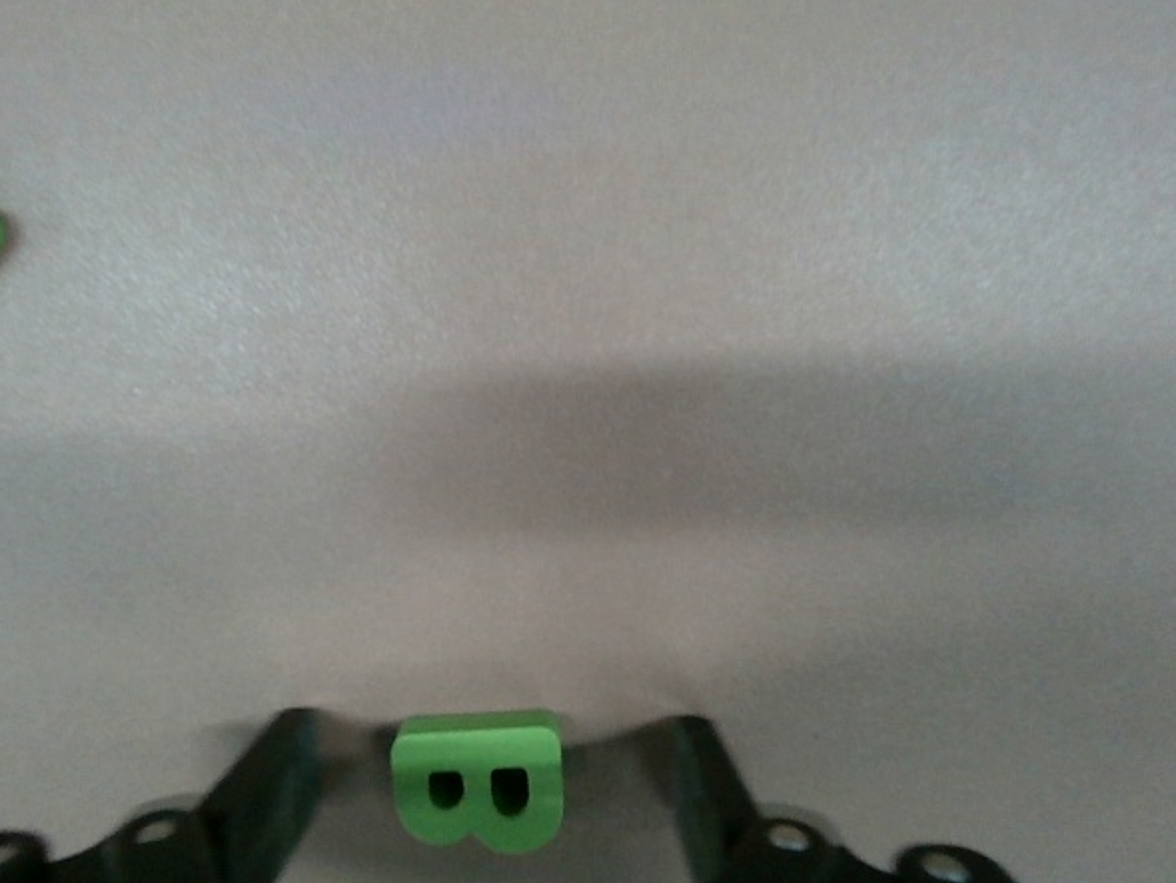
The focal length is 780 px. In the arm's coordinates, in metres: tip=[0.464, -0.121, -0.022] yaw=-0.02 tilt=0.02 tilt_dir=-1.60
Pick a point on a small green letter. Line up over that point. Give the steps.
Small green letter: at (478, 774)
Going straight down, the gripper lands at: (494, 764)
Error right in the picture ≈ -0.001 m
Error up in the picture ≈ 0.011 m
Picture right, in the arm's axes = (cos(yaw), sin(yaw)) = (cos(-0.02), sin(-0.02)) = (1.000, -0.020)
Picture up, in the arm's axes = (-sin(yaw), cos(yaw)) = (0.020, 1.000)
Move = error right × picture right + error up × picture up = -0.001 × (1.000, -0.020) + 0.011 × (0.020, 1.000) = (-0.001, 0.011) m
Goal = tip + move = (0.464, -0.121) + (-0.001, 0.011) = (0.463, -0.110) m
Length of the move = √((-0.001)² + 0.011²) = 0.011 m
Already lined up (within 0.02 m)? 0.011 < 0.02, so yes
